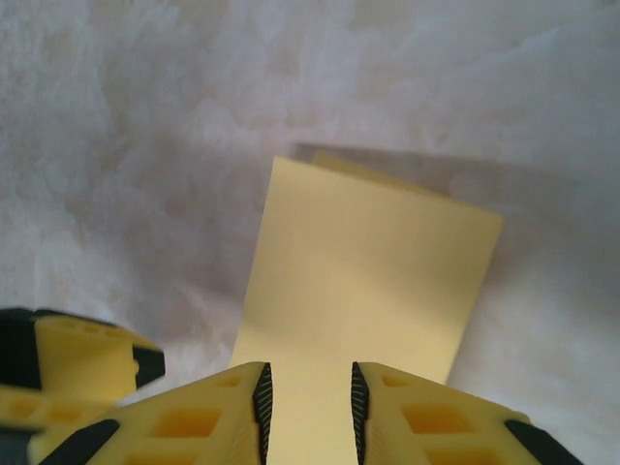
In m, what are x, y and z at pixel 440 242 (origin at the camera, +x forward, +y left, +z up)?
(0.139, -0.048, -0.002)

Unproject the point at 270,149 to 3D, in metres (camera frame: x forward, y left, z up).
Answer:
(0.189, 0.020, 0.043)

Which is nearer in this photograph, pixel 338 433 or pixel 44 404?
pixel 44 404

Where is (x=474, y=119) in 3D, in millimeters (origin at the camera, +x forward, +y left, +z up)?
(137, -59, 42)

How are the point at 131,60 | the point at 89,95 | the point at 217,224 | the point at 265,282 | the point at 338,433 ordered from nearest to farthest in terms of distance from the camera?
the point at 338,433 → the point at 265,282 → the point at 217,224 → the point at 131,60 → the point at 89,95

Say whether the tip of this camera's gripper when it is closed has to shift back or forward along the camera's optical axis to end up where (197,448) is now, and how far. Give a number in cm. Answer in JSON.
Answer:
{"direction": "back", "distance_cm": 3.6}

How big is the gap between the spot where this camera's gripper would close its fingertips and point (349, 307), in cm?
6.8

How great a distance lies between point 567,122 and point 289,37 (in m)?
0.127

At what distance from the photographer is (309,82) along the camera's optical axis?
0.177m

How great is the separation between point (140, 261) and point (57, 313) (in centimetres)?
5.9

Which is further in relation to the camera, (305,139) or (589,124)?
(305,139)

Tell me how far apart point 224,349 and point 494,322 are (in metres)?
0.135

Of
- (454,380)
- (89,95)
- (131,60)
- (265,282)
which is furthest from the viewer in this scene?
(89,95)

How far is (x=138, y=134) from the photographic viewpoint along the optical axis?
0.252 meters

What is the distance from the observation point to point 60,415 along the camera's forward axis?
122 millimetres

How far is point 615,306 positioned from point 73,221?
337 mm

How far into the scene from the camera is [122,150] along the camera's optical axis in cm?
26.2

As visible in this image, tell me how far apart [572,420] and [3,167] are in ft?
1.606

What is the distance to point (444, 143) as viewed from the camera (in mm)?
143

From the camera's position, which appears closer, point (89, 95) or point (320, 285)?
point (320, 285)

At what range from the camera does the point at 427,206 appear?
142 millimetres

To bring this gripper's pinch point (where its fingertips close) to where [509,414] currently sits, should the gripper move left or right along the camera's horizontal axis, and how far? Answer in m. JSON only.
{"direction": "right", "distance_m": 0.033}

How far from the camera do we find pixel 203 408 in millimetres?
70

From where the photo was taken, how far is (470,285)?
0.433ft

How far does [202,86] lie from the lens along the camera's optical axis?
0.218m

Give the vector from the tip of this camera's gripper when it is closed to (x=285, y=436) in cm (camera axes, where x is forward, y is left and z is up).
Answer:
(8.7, 1.2, -6.0)

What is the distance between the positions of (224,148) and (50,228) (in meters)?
0.211
